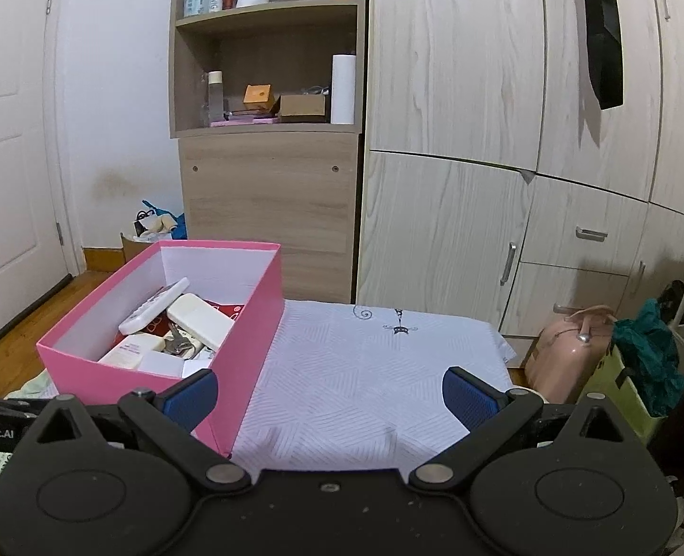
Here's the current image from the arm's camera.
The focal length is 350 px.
Okay, how far behind the cloth near x=371, y=367 does the surface at x=144, y=181 sit? No need to be exact. Reply in plain English.
Estimated 80 cm.
Okay, how far behind the surface at x=138, y=324 does the pink bag near x=572, y=352 sit? No need to be exact. Reply in plain English.
Estimated 32 cm.
Okay, how far behind the wooden shelf cabinet near x=268, y=176 does the surface at x=165, y=94 sit? No need to be exact. Reply in plain English.
Estimated 28 cm.
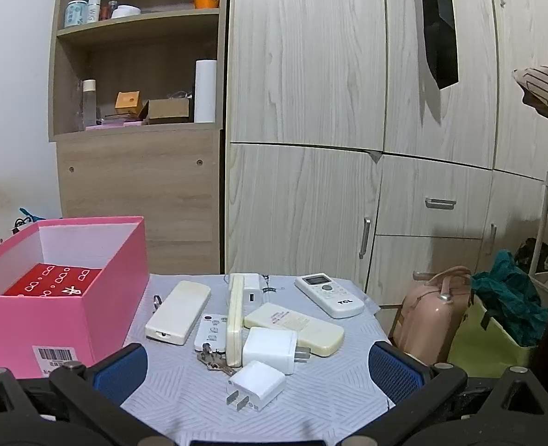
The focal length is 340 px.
Okay, how far behind the grey patterned cloth near x=337, y=392 does the pink bag near x=434, y=313 sit? No need to be exact. Reply in plain English.
Estimated 49 cm.
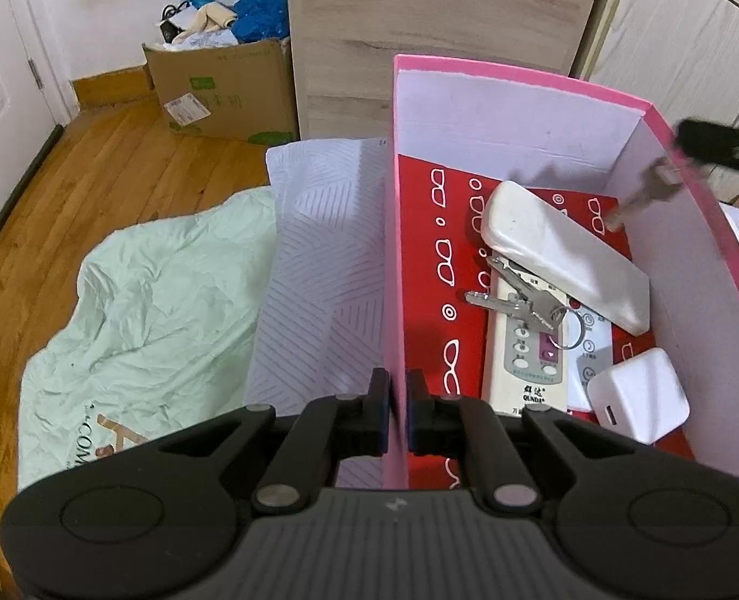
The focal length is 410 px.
Okay, how far behind the pink box near x=715, y=253 does the surface at x=107, y=322 sit? No need to be exact. Reply in plain English.
Estimated 39 cm.
